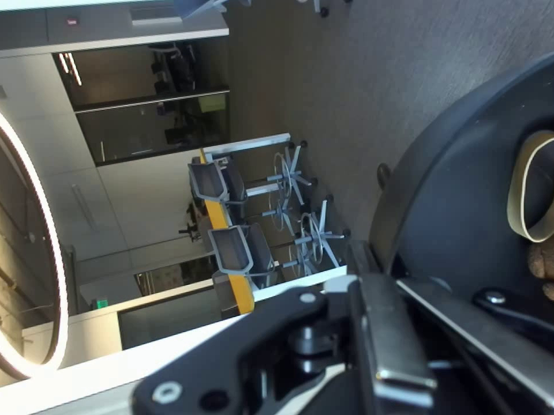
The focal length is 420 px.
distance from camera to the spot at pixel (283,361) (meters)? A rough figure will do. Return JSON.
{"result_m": 0.10}
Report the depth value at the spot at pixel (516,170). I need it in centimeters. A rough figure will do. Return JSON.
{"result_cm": 18}
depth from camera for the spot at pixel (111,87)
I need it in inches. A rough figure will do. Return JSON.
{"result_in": 224}
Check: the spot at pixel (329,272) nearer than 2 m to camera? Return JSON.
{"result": false}
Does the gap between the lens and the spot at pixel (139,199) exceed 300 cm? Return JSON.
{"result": true}
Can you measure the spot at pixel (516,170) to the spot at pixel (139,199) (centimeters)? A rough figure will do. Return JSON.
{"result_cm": 638}
